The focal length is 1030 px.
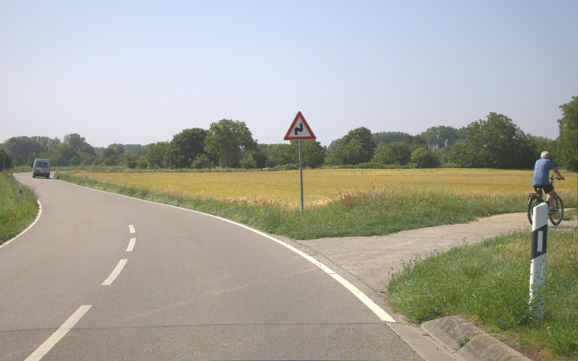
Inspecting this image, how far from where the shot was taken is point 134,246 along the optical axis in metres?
20.6

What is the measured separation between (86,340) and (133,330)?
0.61 metres

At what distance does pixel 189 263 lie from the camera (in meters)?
16.4

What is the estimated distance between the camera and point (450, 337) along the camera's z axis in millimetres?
8873

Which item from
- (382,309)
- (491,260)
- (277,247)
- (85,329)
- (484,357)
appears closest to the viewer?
(484,357)

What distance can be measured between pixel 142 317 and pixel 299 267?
5227 millimetres

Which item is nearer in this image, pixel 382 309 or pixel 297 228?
pixel 382 309

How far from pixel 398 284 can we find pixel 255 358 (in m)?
4.15

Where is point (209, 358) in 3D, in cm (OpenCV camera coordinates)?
(-61, 143, 818)

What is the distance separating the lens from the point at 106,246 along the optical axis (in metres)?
21.1

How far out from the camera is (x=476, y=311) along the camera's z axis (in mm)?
9529

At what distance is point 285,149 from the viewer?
86.2 ft

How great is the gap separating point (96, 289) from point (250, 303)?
2538 millimetres

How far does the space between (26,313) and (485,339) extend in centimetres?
515

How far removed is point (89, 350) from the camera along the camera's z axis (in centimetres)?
858

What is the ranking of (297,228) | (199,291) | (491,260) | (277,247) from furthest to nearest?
(297,228) > (277,247) > (491,260) > (199,291)

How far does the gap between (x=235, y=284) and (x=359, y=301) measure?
2.31 m

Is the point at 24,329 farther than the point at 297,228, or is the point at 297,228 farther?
the point at 297,228

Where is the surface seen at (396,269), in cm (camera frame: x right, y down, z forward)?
(155, 130, 1458)

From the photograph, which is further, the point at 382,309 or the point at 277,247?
the point at 277,247

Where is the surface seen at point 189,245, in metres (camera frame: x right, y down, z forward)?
(-1.92, 1.35, 20.37)

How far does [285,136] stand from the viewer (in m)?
26.5

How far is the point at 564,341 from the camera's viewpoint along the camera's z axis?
25.5 ft
